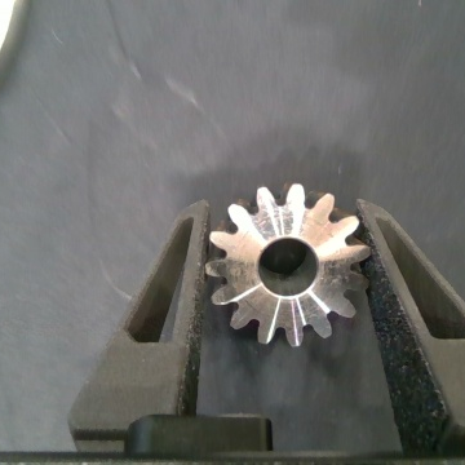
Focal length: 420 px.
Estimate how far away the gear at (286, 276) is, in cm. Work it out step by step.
True span ≈ 3.8 cm
Endpoints: (282, 327), (295, 184)
Span in pixels = √((295 − 282)² + (327 − 184)²) = 144 px
Depth = focal length × true span ÷ span in pixels = 420 × 3.8 ÷ 144 = 11.1 cm
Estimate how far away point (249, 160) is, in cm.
13.0
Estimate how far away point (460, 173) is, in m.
0.12
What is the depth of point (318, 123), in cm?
12.7
